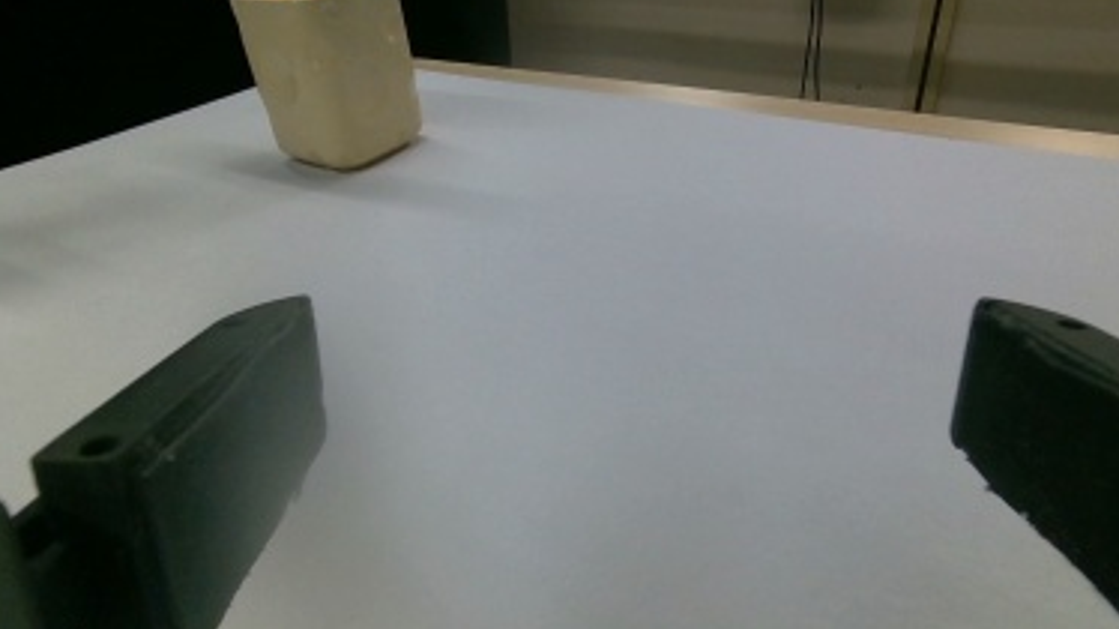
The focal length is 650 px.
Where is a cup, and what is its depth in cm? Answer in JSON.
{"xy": [324, 43], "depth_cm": 37.8}
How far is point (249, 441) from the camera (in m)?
0.07
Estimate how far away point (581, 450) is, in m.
0.21
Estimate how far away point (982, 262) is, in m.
0.28
